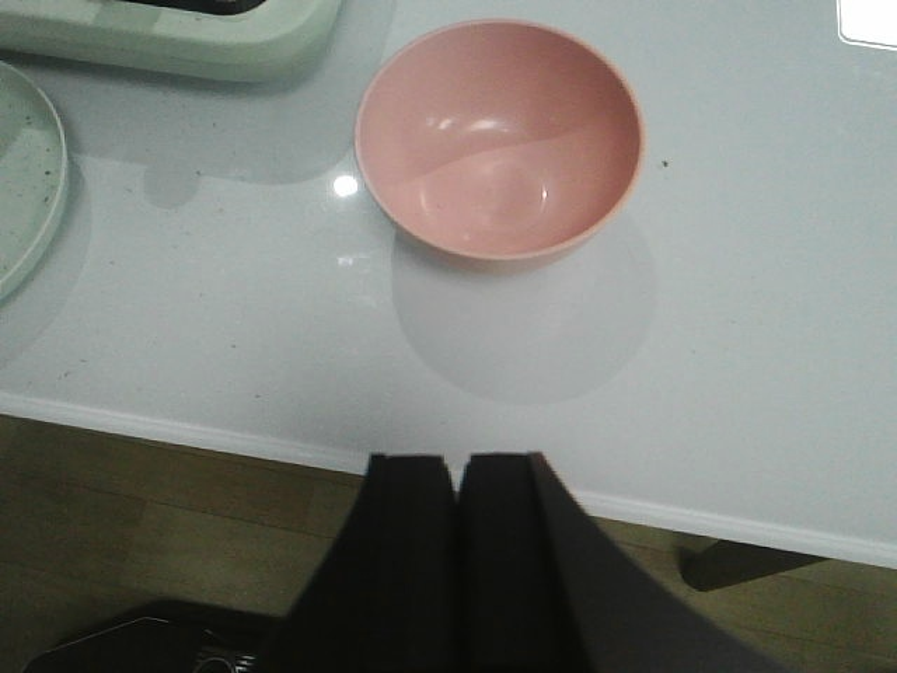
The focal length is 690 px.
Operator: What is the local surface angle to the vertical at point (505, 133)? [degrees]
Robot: 85°
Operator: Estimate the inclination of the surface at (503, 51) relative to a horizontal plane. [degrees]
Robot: 63°
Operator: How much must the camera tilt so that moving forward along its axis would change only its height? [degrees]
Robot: 21°
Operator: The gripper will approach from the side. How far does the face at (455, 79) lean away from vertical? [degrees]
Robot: 29°
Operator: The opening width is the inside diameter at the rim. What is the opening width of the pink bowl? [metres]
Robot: 0.13 m
